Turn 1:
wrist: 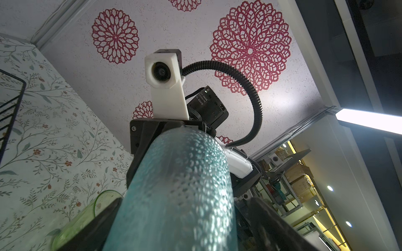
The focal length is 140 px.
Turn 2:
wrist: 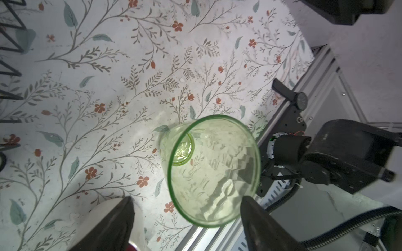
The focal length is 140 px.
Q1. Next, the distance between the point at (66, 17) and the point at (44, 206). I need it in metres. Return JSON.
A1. {"answer_m": 0.241}

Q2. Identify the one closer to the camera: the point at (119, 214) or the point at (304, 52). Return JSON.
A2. {"answer": "point at (119, 214)"}

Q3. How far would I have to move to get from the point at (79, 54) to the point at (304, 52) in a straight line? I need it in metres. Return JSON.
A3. {"answer_m": 0.476}

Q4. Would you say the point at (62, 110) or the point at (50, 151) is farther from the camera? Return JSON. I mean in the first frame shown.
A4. {"answer": "point at (62, 110)"}

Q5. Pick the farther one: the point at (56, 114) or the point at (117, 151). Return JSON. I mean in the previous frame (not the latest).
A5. {"answer": "point at (117, 151)"}

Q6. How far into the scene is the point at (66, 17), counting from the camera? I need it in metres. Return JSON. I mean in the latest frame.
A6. {"answer_m": 0.193}

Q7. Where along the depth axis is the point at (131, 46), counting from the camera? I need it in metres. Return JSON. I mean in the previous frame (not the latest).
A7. {"answer_m": 0.641}

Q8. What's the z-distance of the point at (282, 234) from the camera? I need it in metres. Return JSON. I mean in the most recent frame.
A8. {"answer_m": 0.061}

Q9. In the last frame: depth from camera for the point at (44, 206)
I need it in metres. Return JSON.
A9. {"answer_m": 0.185}

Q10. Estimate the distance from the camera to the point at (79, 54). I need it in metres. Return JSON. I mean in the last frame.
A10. {"answer_m": 0.198}

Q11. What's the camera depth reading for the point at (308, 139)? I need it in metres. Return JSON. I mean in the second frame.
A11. {"answer_m": 0.249}

